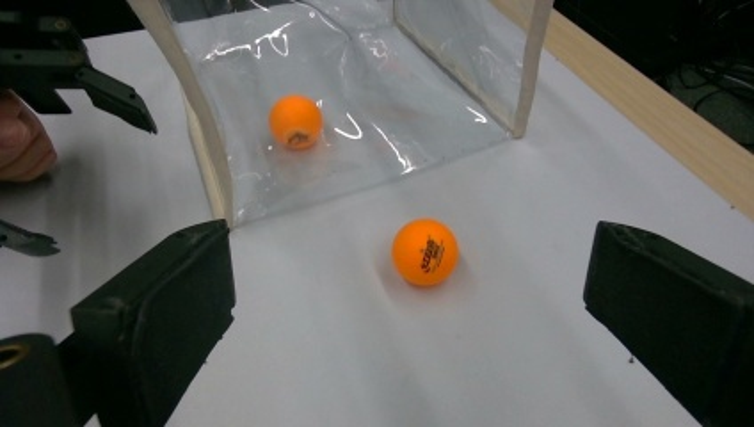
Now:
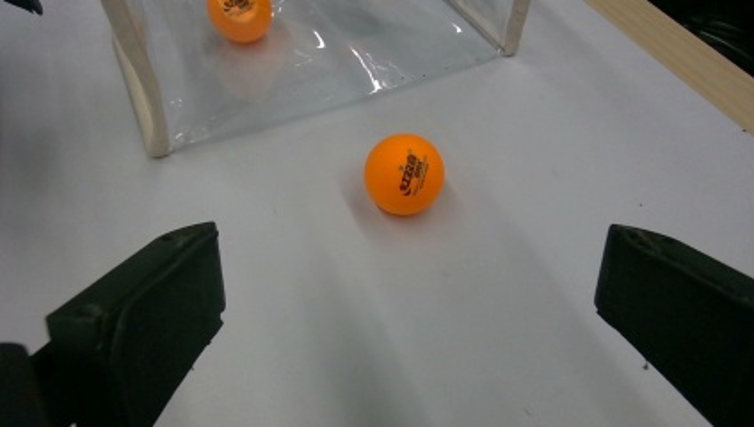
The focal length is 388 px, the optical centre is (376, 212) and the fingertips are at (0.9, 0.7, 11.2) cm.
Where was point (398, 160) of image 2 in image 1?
[420, 244]
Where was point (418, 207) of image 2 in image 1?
[437, 279]
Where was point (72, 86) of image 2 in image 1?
[157, 169]
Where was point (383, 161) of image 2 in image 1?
[407, 243]
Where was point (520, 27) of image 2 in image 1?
[526, 115]
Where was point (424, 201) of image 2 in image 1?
[441, 275]
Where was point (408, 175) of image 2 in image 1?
[427, 256]
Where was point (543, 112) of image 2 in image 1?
[546, 190]
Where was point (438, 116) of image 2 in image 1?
[455, 195]
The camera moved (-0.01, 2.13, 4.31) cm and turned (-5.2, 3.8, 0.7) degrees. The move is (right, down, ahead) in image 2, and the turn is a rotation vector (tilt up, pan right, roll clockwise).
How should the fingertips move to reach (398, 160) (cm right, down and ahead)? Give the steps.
In image 1: (420, 244)
Lens distortion: small
Corrected for the turn = (420, 244) rotated by (5.2, -3.8, -0.7) degrees = (394, 208)
Shift in y = 208 - 160 = 48 px
Pixels from centre = 208 - 212 = -4 px
Depth = (focal length · move down - pixels from centre · move ahead) / shift = (388 · 2.13 - (-4) · 4.31) / 48 = (826.44 - (-17.24)) / 48 = 843.68 / 48 = 17.6 cm
Right of the camera = (x - centre x) · depth / focal length = (398 - 376) · 17.6 / 388 = 1.0 cm
Down from the camera = (y - centre y) · depth / focal length = (160 - 212) · 17.6 / 388 = -2.4 cm
Offset = (right, down, depth) - fingertips = (1.0, -2.4, 17.6) - (0.9, 0.7, 11.2) = (0.1, -3.1, 6.4) cm
Would closing now pinch that exact spot? no
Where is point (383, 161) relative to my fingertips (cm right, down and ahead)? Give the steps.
In image 1: (407, 243)
Lens distortion: small
Corrected for the turn = (407, 243) rotated by (5.2, -3.8, -0.7) degrees = (381, 207)
Shift in y = 207 - 161 = 46 px
Pixels from centre = 207 - 212 = -5 px
Depth = (focal length · move down - pixels from centre · move ahead) / shift = (388 · 2.13 - (-5) · 4.31) / 46 = (826.44 - (-21.55)) / 46 = 847.99 / 46 = 18.4 cm
Right of the camera = (x - centre x) · depth / focal length = (383 - 376) · 18.4 / 388 = 0.3 cm
Down from the camera = (y - centre y) · depth / focal length = (161 - 212) · 18.4 / 388 = -2.4 cm
Offset = (right, down, depth) - fingertips = (0.3, -2.4, 18.4) - (0.9, 0.7, 11.2) = (-0.6, -3.1, 7.2) cm
Would closing now pinch that exact spot? no
